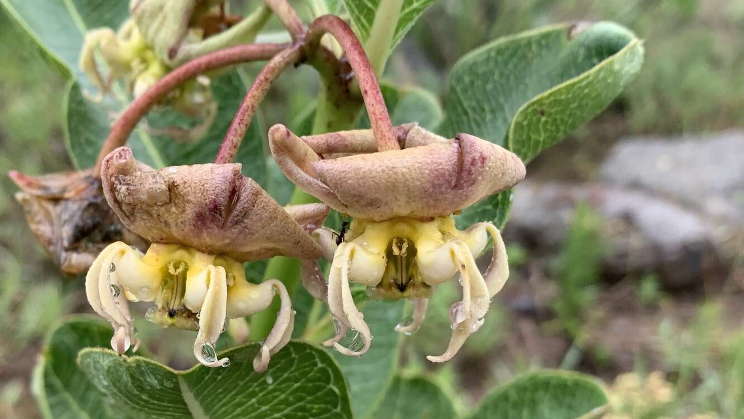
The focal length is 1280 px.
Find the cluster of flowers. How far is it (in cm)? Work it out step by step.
Position in the image: (233, 213)
Edge pixels: (81, 65), (495, 291)
Size in the image = sqrt((495 - 81)^2 + (291 - 65)^2) = 472 px
Real size: about 8.4 cm
Depth = focal length * real size / size in the image = 1280 * 8.4 / 472 = 22.8 cm
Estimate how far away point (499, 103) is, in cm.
29.2
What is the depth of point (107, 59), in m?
0.268
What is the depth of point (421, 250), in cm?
22.5
